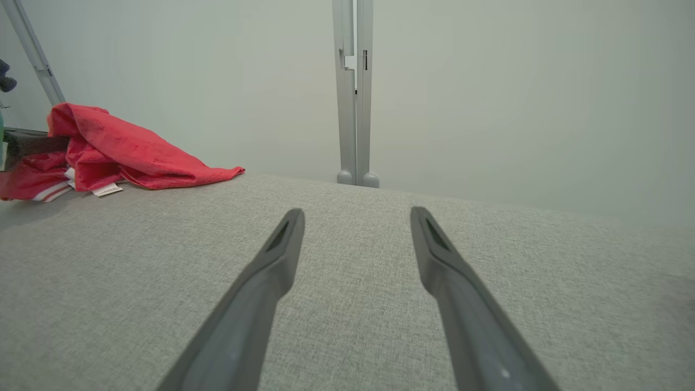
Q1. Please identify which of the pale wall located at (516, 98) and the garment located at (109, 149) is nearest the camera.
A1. The garment.

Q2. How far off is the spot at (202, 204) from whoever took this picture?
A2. 29.1cm.

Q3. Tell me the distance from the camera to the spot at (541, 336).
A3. 15.1cm.

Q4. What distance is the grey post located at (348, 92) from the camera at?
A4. 56.5cm.

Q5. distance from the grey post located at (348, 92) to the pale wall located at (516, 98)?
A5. 31.5cm.

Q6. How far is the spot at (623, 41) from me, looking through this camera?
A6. 38.8cm.

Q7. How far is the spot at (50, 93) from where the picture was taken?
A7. 83.0cm.

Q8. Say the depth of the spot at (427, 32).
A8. 46.9cm.

